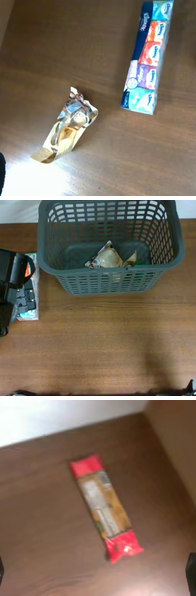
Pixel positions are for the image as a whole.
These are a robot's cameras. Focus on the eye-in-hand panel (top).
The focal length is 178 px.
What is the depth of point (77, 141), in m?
0.476
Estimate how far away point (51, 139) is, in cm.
47.9
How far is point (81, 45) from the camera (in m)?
0.518
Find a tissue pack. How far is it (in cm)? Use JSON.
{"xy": [147, 57], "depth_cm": 39.9}
